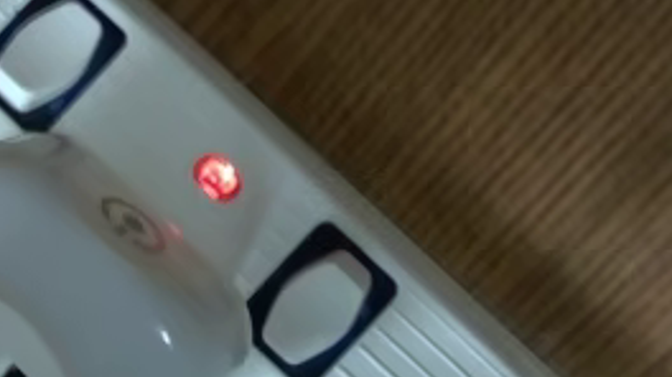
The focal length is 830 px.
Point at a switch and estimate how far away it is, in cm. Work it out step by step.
Location: (314, 309)
Opposite edges: (273, 350), (360, 263)
Size in pixels = sqrt((360 - 273)**2 + (350 - 263)**2) = 123 px
True size ~ 1.8 cm
Depth = focal length * true size / size in pixels = 830 * 1.8 / 123 = 12.1 cm
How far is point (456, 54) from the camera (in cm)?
13.0
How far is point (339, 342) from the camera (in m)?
0.120
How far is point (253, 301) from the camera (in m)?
0.120
